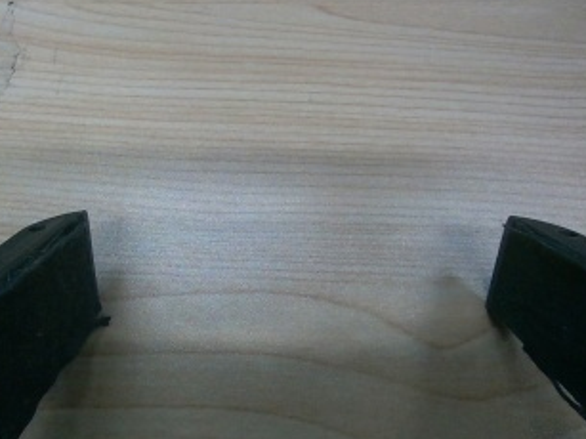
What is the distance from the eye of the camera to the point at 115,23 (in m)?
0.14

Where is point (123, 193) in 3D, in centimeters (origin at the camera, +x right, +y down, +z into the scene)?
(-5.0, -0.8, 11.8)

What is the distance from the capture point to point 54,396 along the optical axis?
86 millimetres

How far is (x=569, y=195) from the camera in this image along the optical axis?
0.14 meters

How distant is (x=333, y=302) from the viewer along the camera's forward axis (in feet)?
0.39

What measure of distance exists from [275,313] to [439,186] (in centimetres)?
6.4

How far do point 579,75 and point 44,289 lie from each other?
0.18m

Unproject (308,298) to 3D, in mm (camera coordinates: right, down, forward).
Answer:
(4, 22, 117)

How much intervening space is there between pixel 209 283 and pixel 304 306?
0.090ft

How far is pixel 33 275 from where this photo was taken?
6.2cm

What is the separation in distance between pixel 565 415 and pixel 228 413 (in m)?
0.09

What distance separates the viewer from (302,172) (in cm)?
12.8

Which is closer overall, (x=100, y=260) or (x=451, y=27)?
(x=100, y=260)

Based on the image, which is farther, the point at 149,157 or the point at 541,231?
the point at 149,157

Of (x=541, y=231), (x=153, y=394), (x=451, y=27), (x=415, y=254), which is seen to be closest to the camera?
(x=541, y=231)

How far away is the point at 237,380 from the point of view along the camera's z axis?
0.11 m

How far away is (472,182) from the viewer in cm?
13.4

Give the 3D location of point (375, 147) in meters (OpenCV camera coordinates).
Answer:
(0.025, -0.023, 0.133)

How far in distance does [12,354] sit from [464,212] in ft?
0.40

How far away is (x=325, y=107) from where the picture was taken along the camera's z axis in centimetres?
13.5

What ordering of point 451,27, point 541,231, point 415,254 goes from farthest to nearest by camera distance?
point 451,27
point 415,254
point 541,231

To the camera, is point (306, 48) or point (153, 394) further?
point (306, 48)
